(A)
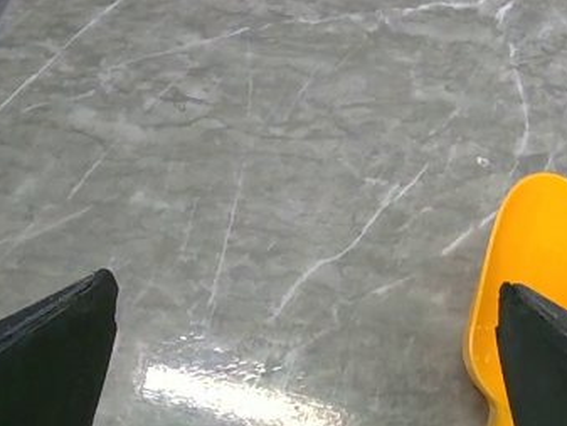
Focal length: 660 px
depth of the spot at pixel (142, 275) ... 370mm
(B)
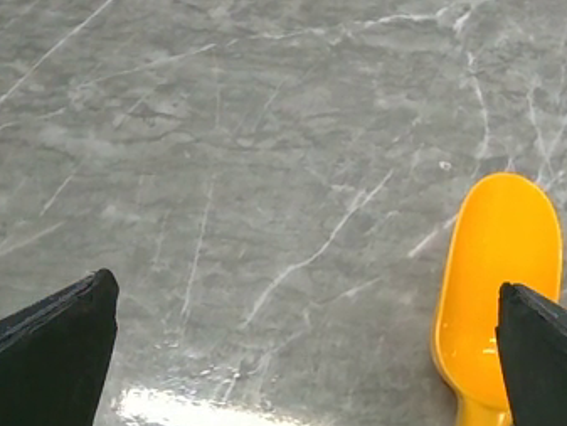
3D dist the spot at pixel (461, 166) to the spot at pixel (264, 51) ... 153mm
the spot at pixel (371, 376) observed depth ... 350mm
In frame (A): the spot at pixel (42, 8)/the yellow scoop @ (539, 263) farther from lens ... The spot at pixel (42, 8)
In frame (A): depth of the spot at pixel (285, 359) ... 347mm
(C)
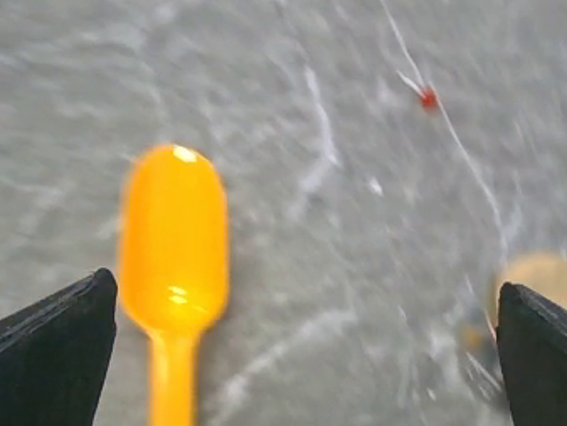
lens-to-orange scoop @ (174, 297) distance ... 366mm
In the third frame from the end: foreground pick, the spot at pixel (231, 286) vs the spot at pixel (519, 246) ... The spot at pixel (519, 246)
